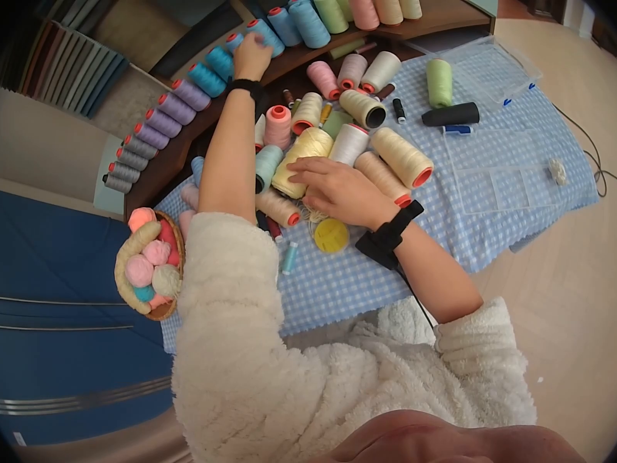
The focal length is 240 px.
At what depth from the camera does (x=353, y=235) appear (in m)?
0.40

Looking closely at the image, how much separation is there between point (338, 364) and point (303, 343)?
1.235 feet

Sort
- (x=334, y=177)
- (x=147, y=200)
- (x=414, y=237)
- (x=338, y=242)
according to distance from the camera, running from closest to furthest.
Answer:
1. (x=414, y=237)
2. (x=334, y=177)
3. (x=338, y=242)
4. (x=147, y=200)

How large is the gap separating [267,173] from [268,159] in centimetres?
3.5

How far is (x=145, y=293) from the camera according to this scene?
470 mm

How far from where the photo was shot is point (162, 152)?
55.1cm

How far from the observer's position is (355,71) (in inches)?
15.78

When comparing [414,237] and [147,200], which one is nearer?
[414,237]

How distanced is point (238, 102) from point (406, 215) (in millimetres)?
295

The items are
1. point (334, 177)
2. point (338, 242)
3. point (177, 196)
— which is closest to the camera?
point (334, 177)

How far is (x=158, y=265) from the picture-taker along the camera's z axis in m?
0.47

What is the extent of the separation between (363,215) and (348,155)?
0.12 meters

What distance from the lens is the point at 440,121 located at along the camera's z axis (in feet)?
1.19

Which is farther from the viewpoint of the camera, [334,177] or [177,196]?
[177,196]

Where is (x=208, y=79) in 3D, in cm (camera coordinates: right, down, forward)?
(-23.0, -35.1, 42.8)

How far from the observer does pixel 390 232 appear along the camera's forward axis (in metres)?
0.30

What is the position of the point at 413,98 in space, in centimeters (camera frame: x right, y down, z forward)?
(21.1, -27.3, 39.4)

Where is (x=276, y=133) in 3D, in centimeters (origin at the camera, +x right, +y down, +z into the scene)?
(-6.1, -19.0, 43.1)

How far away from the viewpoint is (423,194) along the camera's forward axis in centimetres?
36.4

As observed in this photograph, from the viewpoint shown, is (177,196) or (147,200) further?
(177,196)

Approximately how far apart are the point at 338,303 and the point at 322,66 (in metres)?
0.50

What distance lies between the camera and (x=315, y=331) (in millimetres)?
575

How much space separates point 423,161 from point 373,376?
30.0cm
